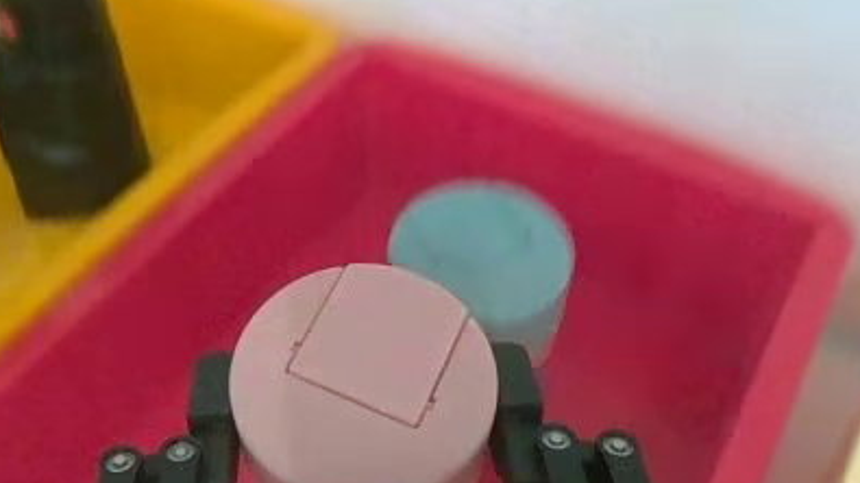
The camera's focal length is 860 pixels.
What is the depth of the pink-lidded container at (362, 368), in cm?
14.3
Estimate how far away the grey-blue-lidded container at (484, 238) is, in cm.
24.4
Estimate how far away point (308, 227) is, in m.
0.33
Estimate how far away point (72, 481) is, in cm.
26.2
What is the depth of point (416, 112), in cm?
32.2
